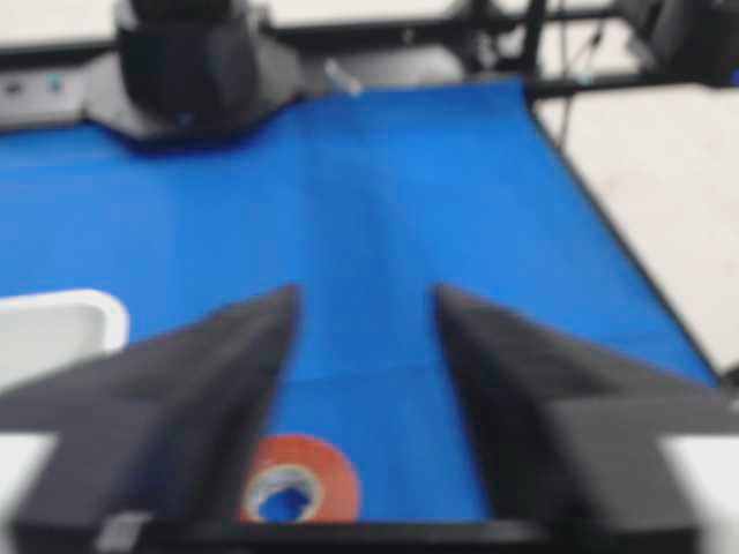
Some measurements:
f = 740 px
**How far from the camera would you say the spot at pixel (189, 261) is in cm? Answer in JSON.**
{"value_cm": 53.1}

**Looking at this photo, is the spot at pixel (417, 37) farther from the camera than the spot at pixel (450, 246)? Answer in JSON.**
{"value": true}

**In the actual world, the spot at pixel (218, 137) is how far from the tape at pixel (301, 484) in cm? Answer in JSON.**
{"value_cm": 55.4}

